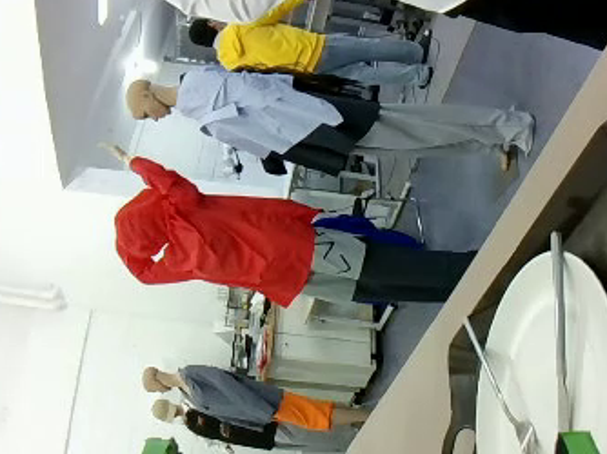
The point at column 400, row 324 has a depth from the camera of 14.3 feet.
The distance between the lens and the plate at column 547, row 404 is 1.7 feet.
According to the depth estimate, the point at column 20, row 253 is 17.3 feet from the camera.
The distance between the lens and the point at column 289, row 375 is 14.8 feet.
